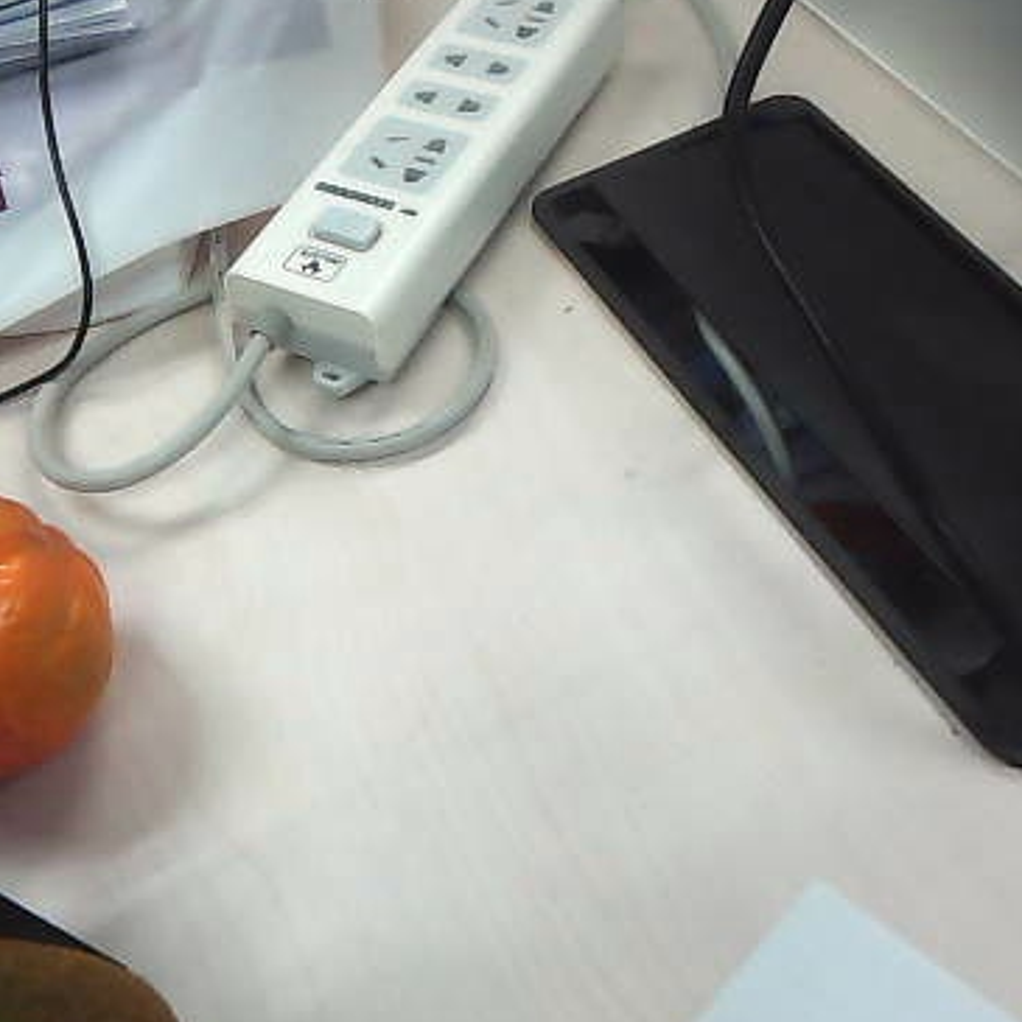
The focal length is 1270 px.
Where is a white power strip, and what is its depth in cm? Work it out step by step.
Position in the image: (427, 152)
Edge pixels: (358, 115), (502, 223)
Size in pixels = √((502 − 358)² + (223 − 115)²) = 180 px
Physical size ≈ 6.2 cm
Depth = focal length × physical size / size in pixels = 1270 × 6.2 / 180 = 43.7 cm
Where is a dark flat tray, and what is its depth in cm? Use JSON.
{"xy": [917, 429], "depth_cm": 38.0}
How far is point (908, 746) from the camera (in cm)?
33.9
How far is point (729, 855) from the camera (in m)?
0.330
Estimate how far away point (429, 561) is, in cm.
39.2
